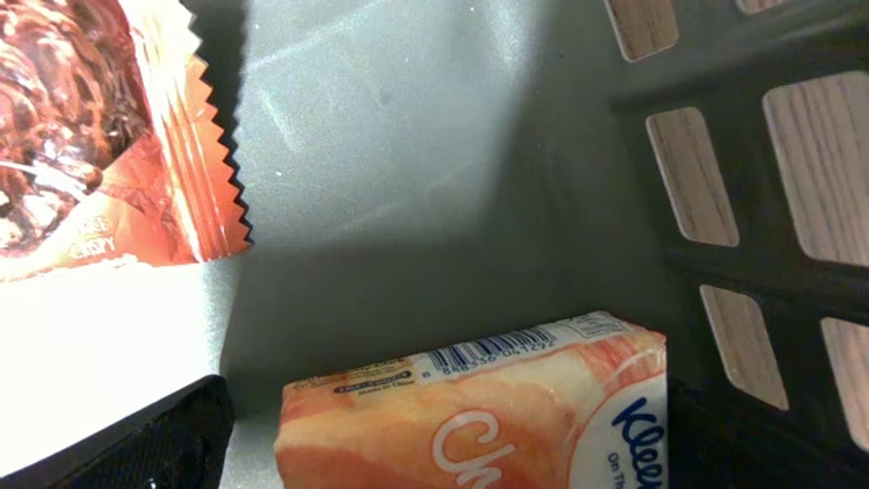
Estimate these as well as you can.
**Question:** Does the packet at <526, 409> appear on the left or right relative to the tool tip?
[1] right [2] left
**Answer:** 1

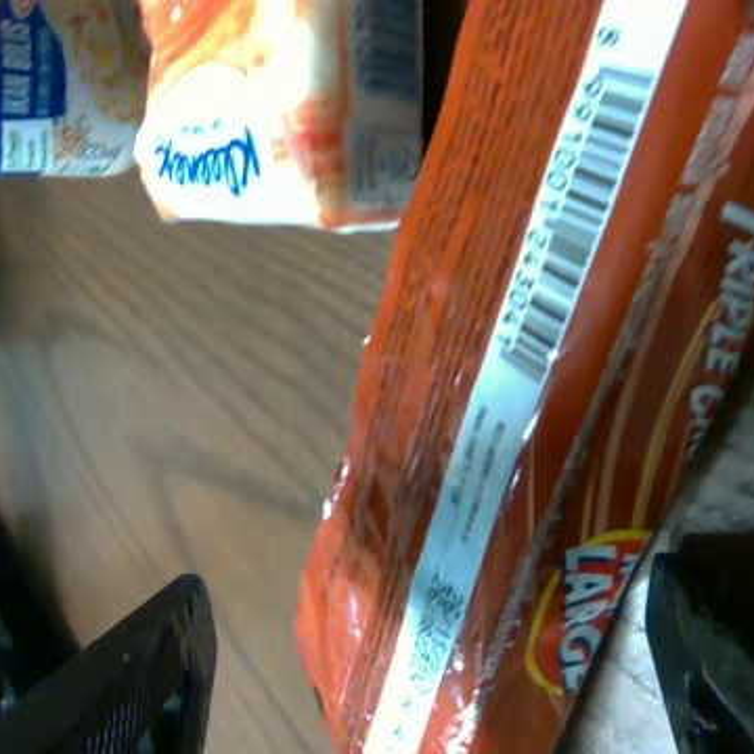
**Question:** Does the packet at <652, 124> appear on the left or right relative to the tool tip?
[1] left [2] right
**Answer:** 2

